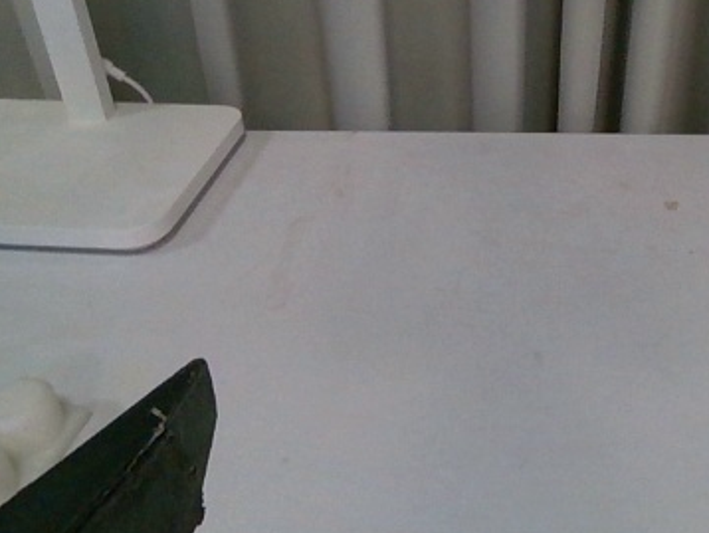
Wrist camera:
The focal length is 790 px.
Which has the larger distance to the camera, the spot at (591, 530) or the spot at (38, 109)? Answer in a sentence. Comparing the spot at (591, 530) with the spot at (38, 109), the object at greater depth is the spot at (38, 109).
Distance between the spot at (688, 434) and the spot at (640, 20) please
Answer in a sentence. The segment joining the spot at (688, 434) and the spot at (640, 20) has a length of 299 mm.
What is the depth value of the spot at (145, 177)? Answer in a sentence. The spot at (145, 177) has a depth from the camera of 496 mm.
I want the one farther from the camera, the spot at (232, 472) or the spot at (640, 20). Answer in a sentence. Checking the spot at (232, 472) against the spot at (640, 20), the farther from the camera turns out to be the spot at (640, 20).
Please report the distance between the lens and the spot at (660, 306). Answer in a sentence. The depth of the spot at (660, 306) is 376 mm.
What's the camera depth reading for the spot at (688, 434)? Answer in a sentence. The camera sees the spot at (688, 434) at a depth of 309 mm.
